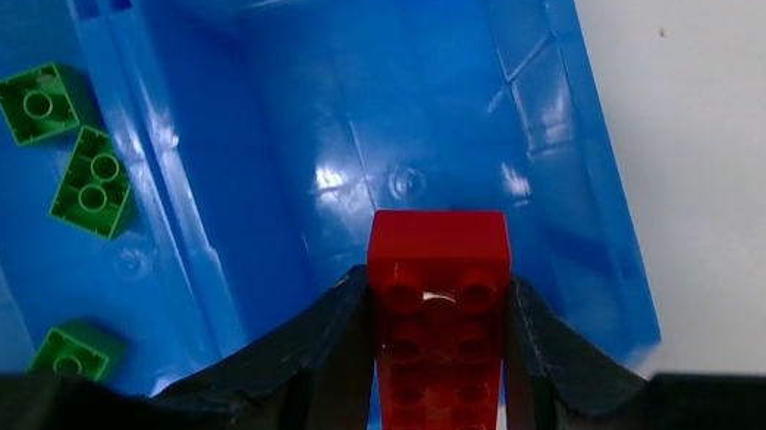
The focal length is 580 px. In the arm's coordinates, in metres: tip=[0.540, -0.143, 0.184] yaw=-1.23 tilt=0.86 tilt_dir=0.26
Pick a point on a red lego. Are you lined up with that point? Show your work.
Red lego: pixel (439, 263)
Going straight down, the gripper lands at: (440, 285)
Offset right in the image ~ 0.000 m
Offset up in the image ~ 0.008 m
Image right, in the arm's axes = (cos(yaw), sin(yaw)) = (cos(-1.23), sin(-1.23)) = (0.334, -0.942)
Image up, in the arm's axes = (-sin(yaw), cos(yaw)) = (0.942, 0.334)
Move = offset right * image right + offset up * image up = 0.000 * (0.334, -0.942) + 0.008 * (0.942, 0.334) = (0.008, 0.003) m
Goal = tip + move = (0.540, -0.143) + (0.008, 0.003) = (0.548, -0.140) m
Distance to move = sqrt(0.008**2 + 0.003**2) = 0.009 m
Lined up (within 0.02 m)? 0.009 < 0.02, so yes
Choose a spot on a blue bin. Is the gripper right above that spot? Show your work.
Blue bin: pixel (319, 46)
Going straight down, the gripper lands at: (440, 285)
Offset right in the image ~ -0.055 m
Offset up in the image ~ 0.101 m
Image right, in the arm's axes = (cos(yaw), sin(yaw)) = (cos(-1.23), sin(-1.23)) = (0.334, -0.942)
Image up, in the arm's axes = (-sin(yaw), cos(yaw)) = (0.942, 0.334)
Move = offset right * image right + offset up * image up = -0.055 * (0.334, -0.942) + 0.101 * (0.942, 0.334) = (0.077, 0.086) m
Goal = tip + move = (0.540, -0.143) + (0.077, 0.086) = (0.617, -0.057) m
Distance to move = sqrt(0.077**2 + 0.086**2) = 0.115 m
Lined up (within 0.02 m)? 0.115 >= 0.02, so no
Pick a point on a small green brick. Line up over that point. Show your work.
Small green brick: pixel (79, 348)
Going straight down, the gripper lands at: (440, 285)
Offset right in the image ~ -0.170 m
Offset up in the image ~ -0.052 m
Image right, in the arm's axes = (cos(yaw), sin(yaw)) = (cos(-1.23), sin(-1.23)) = (0.334, -0.942)
Image up, in the arm's axes = (-sin(yaw), cos(yaw)) = (0.942, 0.334)
Move = offset right * image right + offset up * image up = -0.170 * (0.334, -0.942) + (-0.052) * (0.942, 0.334) = (-0.106, 0.143) m
Goal = tip + move = (0.540, -0.143) + (-0.106, 0.143) = (0.434, 0.000) m
Distance to move = sqrt((-0.106)**2 + 0.143**2) = 0.178 m
Already lined up (within 0.02 m)? 0.178 >= 0.02, so no
